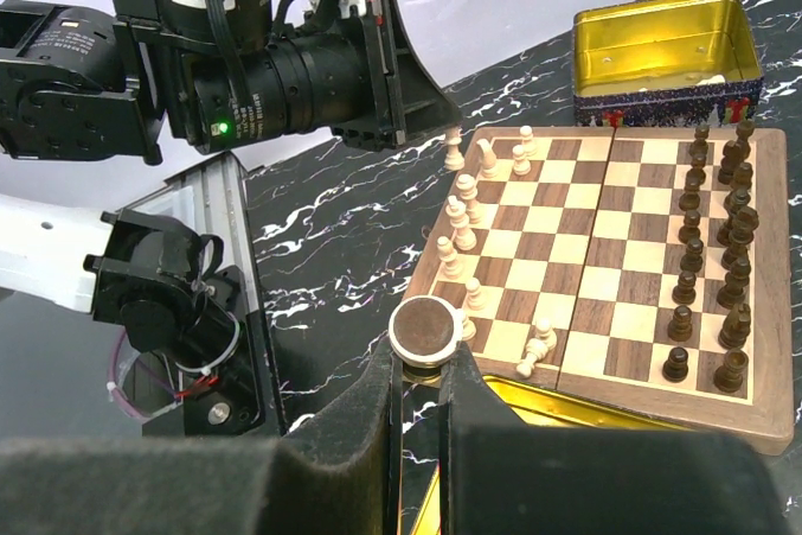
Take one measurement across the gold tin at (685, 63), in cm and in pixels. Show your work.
Real size: about 19.6 cm
Edges: (575, 63), (758, 63)
Size in the image = 758 - 575 = 183 px
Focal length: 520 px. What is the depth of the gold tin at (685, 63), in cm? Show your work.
Distance from the camera = focal length * real size / size in the image = 520 * 19.6 / 183 = 55.7 cm
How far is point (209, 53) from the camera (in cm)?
26.2
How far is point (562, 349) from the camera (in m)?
0.373
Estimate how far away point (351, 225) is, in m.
0.547
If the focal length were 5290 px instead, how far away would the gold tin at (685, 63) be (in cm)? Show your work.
Distance from the camera = focal length * real size / size in the image = 5290 * 19.6 / 183 = 566.6 cm
